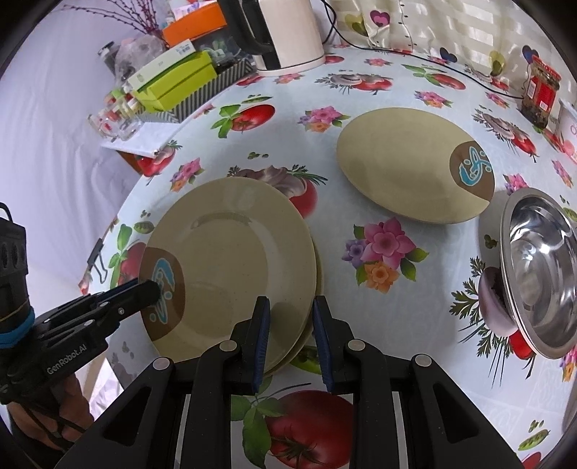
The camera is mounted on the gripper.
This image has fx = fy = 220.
Q: Can you tell how far the surface at (168, 134) is from the camera? [m] No need to be exact. Leave out the unit.
A: 0.34
Q: Find the distance between the surface at (243, 371) and the camera. [m] No need to be exact. Leave out the unit.
A: 0.07
Q: Determine whether the surface at (341, 69) or the surface at (248, 331) is closer to the camera.
A: surface at (248, 331)
